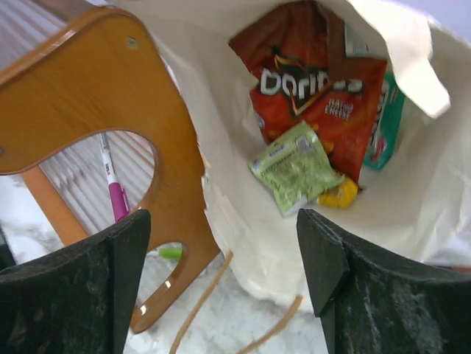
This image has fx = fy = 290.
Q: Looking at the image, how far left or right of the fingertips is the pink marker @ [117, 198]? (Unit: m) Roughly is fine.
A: Left 0.10 m.
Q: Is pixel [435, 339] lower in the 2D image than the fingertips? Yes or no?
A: Yes.
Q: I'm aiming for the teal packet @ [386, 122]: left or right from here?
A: Right.
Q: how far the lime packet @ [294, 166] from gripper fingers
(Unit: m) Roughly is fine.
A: 0.21 m.
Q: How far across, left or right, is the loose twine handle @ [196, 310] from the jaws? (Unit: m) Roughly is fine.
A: Left 0.04 m.
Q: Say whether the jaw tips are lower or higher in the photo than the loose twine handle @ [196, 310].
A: Higher.
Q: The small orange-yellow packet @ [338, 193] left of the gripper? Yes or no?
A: No.
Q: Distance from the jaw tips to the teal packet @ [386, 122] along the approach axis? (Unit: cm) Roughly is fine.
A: 21 cm.
